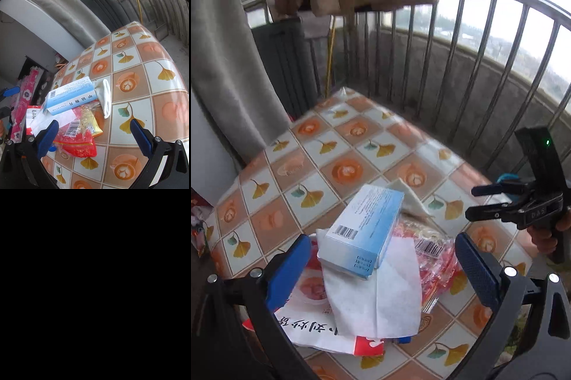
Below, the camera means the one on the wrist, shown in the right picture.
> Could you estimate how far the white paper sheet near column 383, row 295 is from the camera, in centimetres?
17.7
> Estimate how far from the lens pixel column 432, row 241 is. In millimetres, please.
245
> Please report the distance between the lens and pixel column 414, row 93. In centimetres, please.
109.9
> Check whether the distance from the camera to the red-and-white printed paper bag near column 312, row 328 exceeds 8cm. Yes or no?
Yes.
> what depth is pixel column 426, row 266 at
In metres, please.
0.210
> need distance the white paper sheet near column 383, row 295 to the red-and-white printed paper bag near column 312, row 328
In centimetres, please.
8.9
